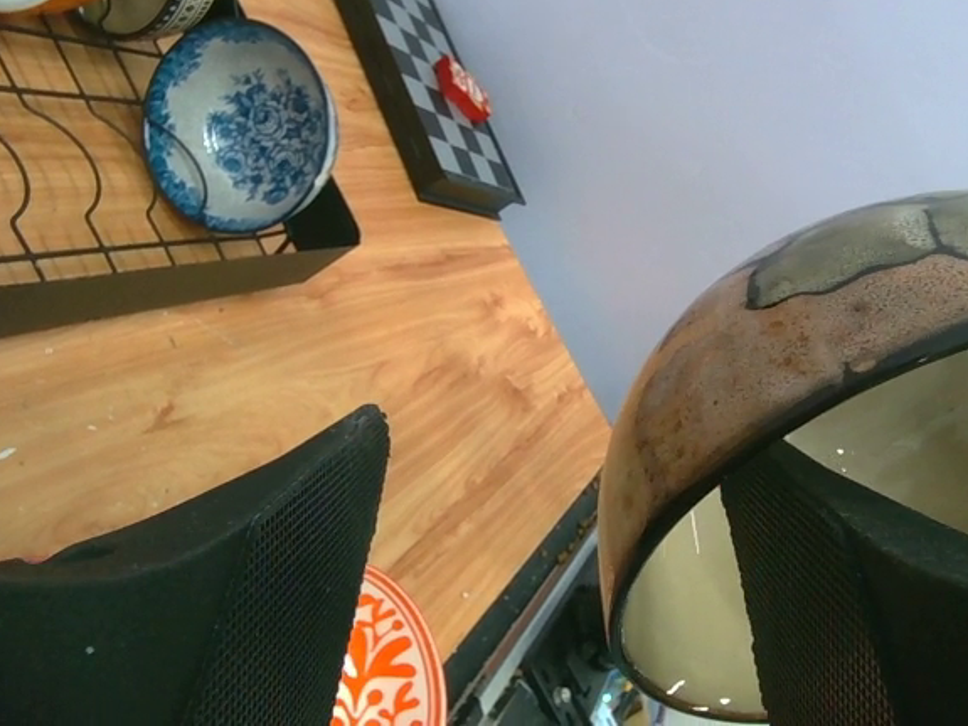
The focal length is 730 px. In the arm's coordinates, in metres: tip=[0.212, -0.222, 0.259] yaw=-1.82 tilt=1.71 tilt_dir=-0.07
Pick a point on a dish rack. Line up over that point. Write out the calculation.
Dish rack: at (7, 233)
Spot straight below the gripper: left of the image
Offset right in the image ~ -0.108 m, after correcting for the viewing angle (in raw pixels, the point is right of the landing spot)
Offset up in the image ~ 0.184 m
Image right, in the arm's axes = (cos(yaw), sin(yaw)) = (cos(-1.82), sin(-1.82)) = (-0.247, -0.969)
Image up, in the arm's axes = (-sin(yaw), cos(yaw)) = (0.969, -0.247)
Move = offset right * image right + offset up * image up = -0.108 * (-0.247, -0.969) + 0.184 * (0.969, -0.247) = (0.205, 0.059) m
Goal = tip + move = (0.212, -0.222) + (0.205, 0.059) = (0.417, -0.163) m
Length of the move = sqrt(0.205**2 + 0.059**2) = 0.213 m
Already lined up (within 0.02 m)? 0.213 >= 0.02, so no
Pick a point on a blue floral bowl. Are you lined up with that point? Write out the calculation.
Blue floral bowl: at (239, 112)
Spot straight below the gripper: left of the image
Offset right in the image ~ -0.075 m, after correcting for the viewing angle (in raw pixels, the point is right of the landing spot)
Offset up in the image ~ 0.326 m
Image right, in the arm's axes = (cos(yaw), sin(yaw)) = (cos(-1.82), sin(-1.82)) = (-0.247, -0.969)
Image up, in the arm's axes = (-sin(yaw), cos(yaw)) = (0.969, -0.247)
Move = offset right * image right + offset up * image up = -0.075 * (-0.247, -0.969) + 0.326 * (0.969, -0.247) = (0.334, -0.008) m
Goal = tip + move = (0.212, -0.222) + (0.334, -0.008) = (0.546, -0.230) m
Length of the move = sqrt(0.334**2 + (-0.008)**2) = 0.334 m
Lined up (within 0.02 m)? 0.334 >= 0.02, so no
